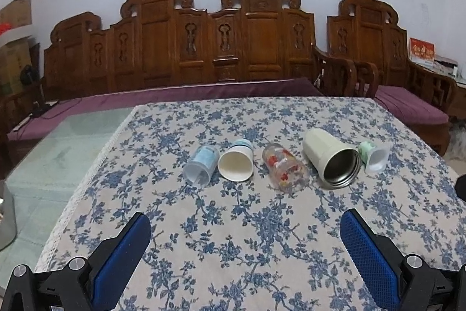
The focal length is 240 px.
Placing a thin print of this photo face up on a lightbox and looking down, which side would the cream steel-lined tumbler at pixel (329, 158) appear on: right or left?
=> right
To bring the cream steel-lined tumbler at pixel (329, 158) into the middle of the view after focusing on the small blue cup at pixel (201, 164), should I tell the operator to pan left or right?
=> right
